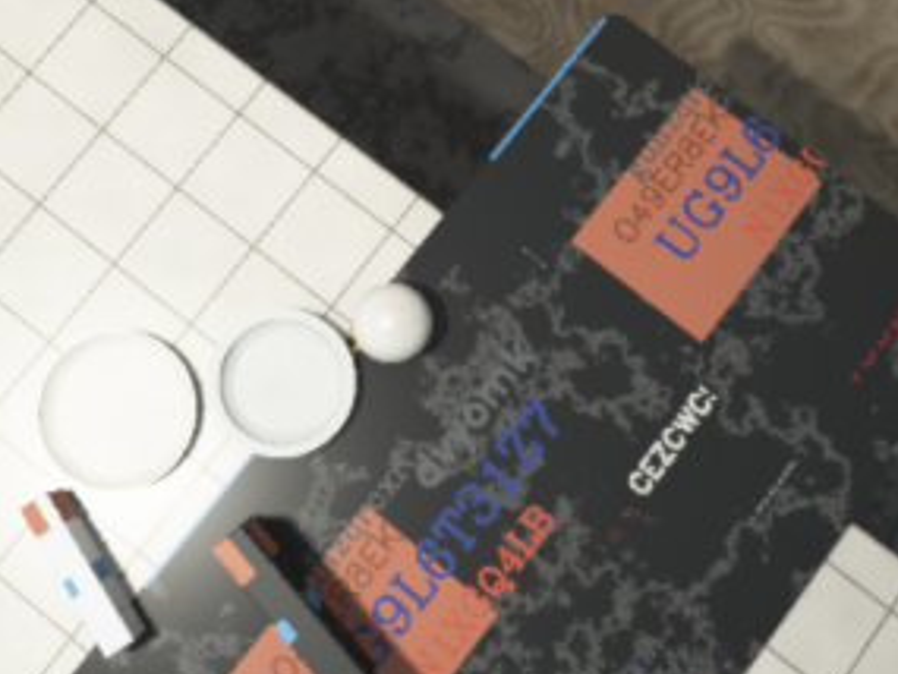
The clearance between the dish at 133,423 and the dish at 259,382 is 6 millimetres.
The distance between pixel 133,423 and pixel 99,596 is 77 millimetres.
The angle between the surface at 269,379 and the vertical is 90°.
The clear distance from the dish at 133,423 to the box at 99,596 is 7 millimetres.
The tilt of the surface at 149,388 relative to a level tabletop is 0°.
